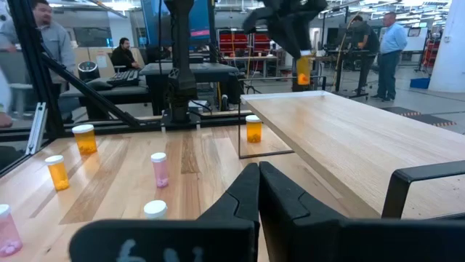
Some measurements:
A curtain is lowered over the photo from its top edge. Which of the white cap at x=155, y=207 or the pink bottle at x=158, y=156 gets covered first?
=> The pink bottle
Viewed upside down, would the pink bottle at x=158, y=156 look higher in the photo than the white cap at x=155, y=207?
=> No
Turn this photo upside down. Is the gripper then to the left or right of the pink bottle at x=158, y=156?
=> Left
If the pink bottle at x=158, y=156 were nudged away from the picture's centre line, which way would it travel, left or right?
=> Left
